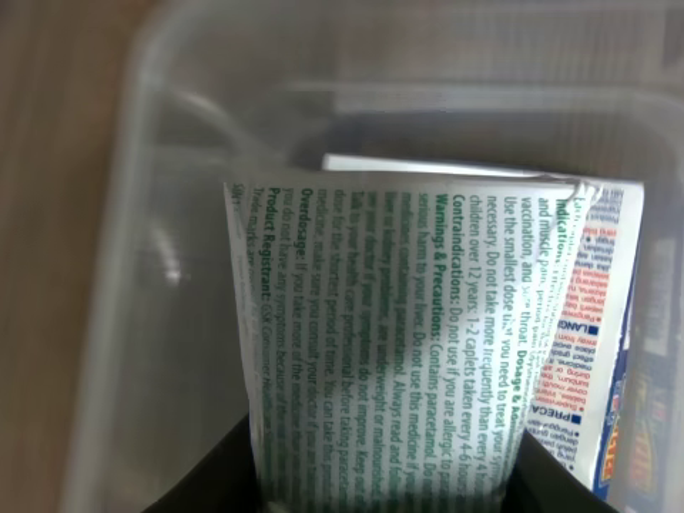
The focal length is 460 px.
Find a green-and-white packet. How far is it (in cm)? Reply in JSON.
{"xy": [401, 280], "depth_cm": 6.5}
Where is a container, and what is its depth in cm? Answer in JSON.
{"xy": [654, 93], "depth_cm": 16.4}
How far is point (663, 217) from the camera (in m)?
0.160
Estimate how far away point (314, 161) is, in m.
0.203
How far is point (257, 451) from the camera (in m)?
0.068
